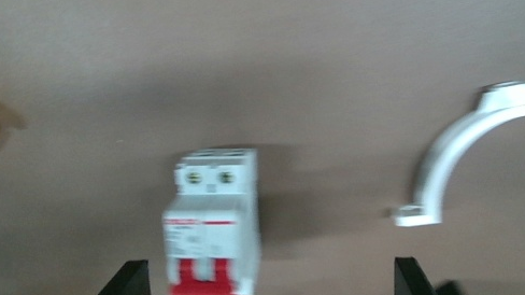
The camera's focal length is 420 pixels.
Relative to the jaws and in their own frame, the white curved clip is 13 cm right, 6 cm up and 8 cm forward.
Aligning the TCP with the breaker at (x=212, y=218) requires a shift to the left.
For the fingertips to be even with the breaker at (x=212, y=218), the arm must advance 4 cm.
